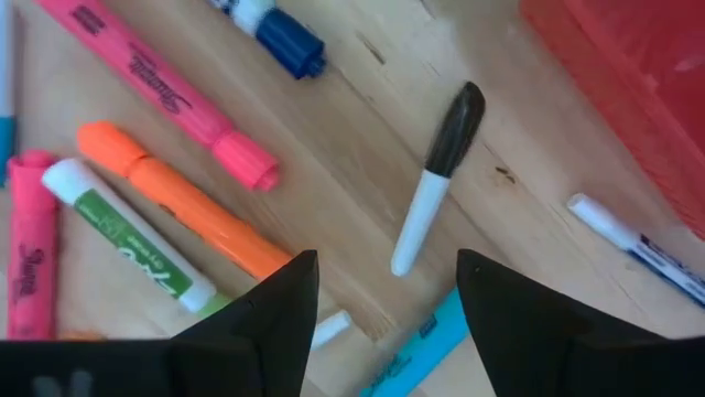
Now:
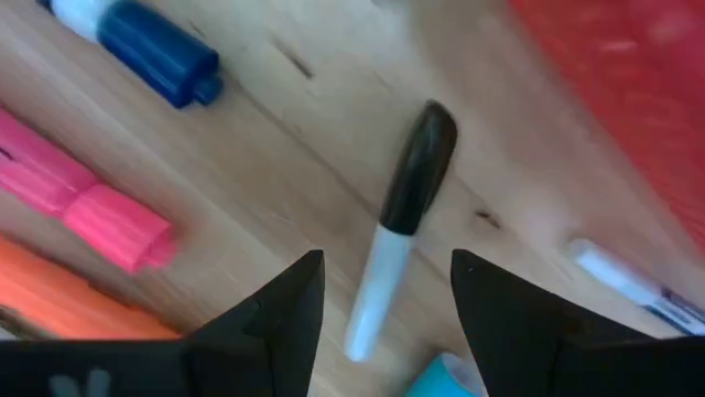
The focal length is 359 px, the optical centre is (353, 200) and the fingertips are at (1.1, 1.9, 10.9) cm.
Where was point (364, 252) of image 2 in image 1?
[410, 194]
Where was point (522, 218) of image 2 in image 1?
[532, 175]
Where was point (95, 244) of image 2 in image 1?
[230, 168]
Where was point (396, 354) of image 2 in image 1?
[427, 278]
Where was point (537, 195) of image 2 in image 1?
[544, 158]
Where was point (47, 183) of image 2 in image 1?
[205, 125]
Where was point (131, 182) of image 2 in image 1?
[253, 128]
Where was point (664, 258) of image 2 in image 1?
[644, 213]
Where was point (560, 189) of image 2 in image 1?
[561, 153]
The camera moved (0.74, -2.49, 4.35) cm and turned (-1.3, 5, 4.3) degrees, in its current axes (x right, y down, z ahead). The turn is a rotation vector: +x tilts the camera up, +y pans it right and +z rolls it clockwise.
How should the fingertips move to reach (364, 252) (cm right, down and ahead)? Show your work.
Same point in image 1: (410, 194)
Lens distortion: small
With the camera's turn undone = (410, 194) rotated by (1.3, -5, -4.3) degrees = (377, 183)
Disparity in y = 183 - 252 = -69 px
Pixels from centre = 183 - 200 = -17 px
Depth = (focal length * move down - pixels from centre * move ahead) / disparity = (359 * (-2.49) - (-17) * 4.35) / (-69) = (-893.91 - (-73.95)) / (-69) = -819.96 / (-69) = 11.9 cm
Right of the camera = (x - centre x) * depth / focal length = (364 - 353) * 11.9 / 359 = 0.4 cm
Down from the camera = (y - centre y) * depth / focal length = (252 - 200) * 11.9 / 359 = 1.7 cm
From the fingertips = (right, down, depth) - fingertips = (0.4, 1.7, 11.9) - (1.1, 1.9, 10.9) = (-0.7, -0.2, 1.0) cm
Is that point where the fingertips would close? maybe
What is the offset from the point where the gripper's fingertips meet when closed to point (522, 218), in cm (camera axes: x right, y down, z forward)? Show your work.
Same point in image 1: (532, 175)
Lens distortion: small
With the camera's turn undone = (532, 175) rotated by (1.3, -5, -4.3) degrees = (492, 156)
Disparity in y = 156 - 218 = -62 px
Pixels from centre = 156 - 200 = -44 px
Depth = (focal length * move down - pixels from centre * move ahead) / disparity = (359 * (-2.49) - (-44) * 4.35) / (-62) = (-893.91 - (-191.4)) / (-62) = -702.51 / (-62) = 11.3 cm
Right of the camera = (x - centre x) * depth / focal length = (522 - 353) * 11.3 / 359 = 5.3 cm
Down from the camera = (y - centre y) * depth / focal length = (218 - 200) * 11.3 / 359 = 0.6 cm
From the fingertips = (right, down, depth) - fingertips = (5.3, 0.6, 11.3) - (1.1, 1.9, 10.9) = (4.2, -1.3, 0.4) cm
Is that point where the fingertips would close? maybe
